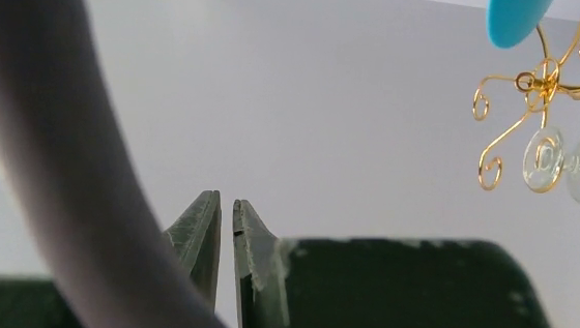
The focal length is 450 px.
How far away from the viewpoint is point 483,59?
3.088ft

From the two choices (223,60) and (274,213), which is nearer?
(274,213)

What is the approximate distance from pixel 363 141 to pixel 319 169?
0.101 m

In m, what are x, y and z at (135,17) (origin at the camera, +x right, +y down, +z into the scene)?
(-0.328, -0.312, 0.911)

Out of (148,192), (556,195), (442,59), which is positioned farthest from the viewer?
(442,59)

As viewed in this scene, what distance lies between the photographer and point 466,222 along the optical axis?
2.695ft

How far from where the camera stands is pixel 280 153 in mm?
833

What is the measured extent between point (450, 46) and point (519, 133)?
0.723 ft

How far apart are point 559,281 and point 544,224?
0.322ft

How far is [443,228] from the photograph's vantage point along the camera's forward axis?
0.815 metres

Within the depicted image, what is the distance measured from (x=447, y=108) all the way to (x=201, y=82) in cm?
48.2

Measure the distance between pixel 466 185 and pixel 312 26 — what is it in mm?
435

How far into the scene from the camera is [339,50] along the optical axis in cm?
92.3

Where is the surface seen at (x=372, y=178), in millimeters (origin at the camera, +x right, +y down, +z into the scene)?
(146, 25, 832)

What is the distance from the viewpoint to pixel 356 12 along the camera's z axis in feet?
3.148

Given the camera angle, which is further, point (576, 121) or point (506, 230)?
point (576, 121)

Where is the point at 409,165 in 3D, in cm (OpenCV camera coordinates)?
(21.7, 0.1, 84.9)

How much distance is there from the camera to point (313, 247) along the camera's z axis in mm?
41

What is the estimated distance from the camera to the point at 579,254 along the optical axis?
2.697 ft

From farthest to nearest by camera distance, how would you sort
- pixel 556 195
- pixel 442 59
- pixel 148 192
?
pixel 442 59 → pixel 556 195 → pixel 148 192

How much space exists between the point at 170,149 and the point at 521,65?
719 millimetres

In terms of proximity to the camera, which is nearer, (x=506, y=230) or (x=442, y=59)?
(x=506, y=230)

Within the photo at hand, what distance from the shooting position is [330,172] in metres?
0.829
